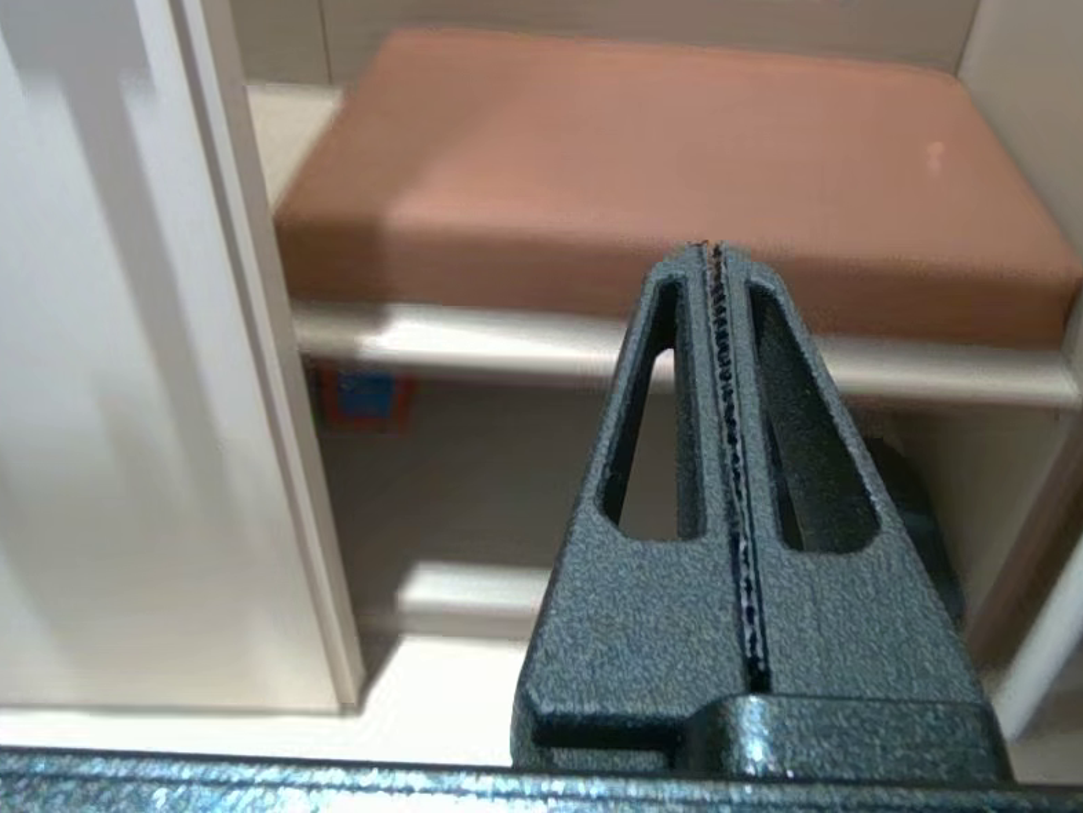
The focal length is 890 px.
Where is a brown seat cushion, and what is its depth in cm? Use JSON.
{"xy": [524, 160], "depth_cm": 82.5}
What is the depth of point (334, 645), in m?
0.85
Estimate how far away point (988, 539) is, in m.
0.92
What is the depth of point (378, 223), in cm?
74.0
